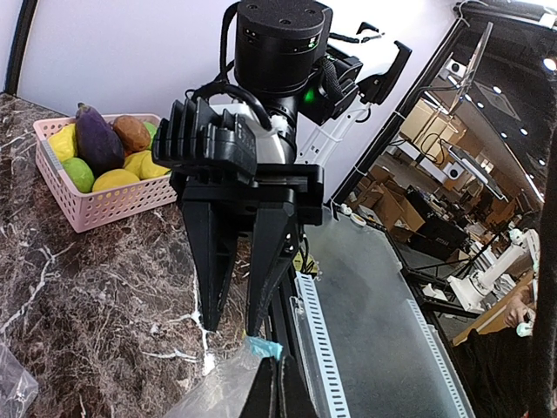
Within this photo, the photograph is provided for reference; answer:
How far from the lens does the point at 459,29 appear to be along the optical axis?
1.954 feet

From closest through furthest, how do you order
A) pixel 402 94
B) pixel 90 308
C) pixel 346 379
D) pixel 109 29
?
pixel 90 308
pixel 346 379
pixel 109 29
pixel 402 94

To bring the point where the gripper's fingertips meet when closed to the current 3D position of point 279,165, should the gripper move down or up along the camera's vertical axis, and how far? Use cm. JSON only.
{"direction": "up", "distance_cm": 8.1}

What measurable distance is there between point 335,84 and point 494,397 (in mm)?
958

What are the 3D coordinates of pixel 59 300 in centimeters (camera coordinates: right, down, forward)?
(-25.9, 11.1, 29.1)

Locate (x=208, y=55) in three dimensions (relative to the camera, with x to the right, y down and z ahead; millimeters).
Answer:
(-144, -356, 615)

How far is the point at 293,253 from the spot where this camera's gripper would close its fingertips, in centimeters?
11.7

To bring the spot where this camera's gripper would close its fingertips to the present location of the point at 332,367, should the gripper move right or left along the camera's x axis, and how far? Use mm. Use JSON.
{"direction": "right", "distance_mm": 97}

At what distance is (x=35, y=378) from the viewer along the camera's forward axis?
0.21 metres

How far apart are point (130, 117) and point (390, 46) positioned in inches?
18.25

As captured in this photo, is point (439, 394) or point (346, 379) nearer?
point (346, 379)

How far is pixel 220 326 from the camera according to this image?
40.1 cm

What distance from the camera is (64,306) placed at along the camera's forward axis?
0.29 m

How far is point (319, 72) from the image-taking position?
228mm

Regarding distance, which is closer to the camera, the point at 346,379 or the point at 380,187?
the point at 346,379

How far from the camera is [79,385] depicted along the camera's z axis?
0.23 m

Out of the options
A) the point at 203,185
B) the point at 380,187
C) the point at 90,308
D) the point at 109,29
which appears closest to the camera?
the point at 203,185

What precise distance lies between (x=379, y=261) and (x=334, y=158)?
326 mm

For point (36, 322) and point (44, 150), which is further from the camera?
point (44, 150)

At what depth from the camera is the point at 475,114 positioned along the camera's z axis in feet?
13.49

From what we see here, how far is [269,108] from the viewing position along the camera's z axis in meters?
0.21

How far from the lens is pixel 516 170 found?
3485 millimetres

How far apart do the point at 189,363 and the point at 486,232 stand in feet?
15.51

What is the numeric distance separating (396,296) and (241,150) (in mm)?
728

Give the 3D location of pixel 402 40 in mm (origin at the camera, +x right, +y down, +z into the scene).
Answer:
(335, -432, 626)

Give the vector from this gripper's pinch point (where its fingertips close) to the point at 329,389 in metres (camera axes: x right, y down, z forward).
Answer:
(0.087, 0.220, 0.303)

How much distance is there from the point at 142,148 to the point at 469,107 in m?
5.50
